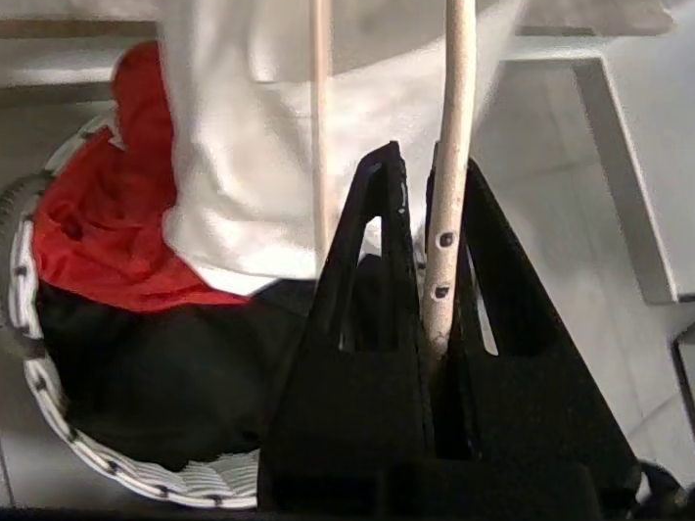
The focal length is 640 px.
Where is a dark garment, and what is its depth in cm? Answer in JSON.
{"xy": [173, 371], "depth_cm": 46.2}
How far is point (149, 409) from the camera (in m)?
0.449
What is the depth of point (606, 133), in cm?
147.2
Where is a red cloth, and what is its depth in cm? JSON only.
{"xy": [104, 254], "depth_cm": 45.9}
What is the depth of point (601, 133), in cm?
148.0
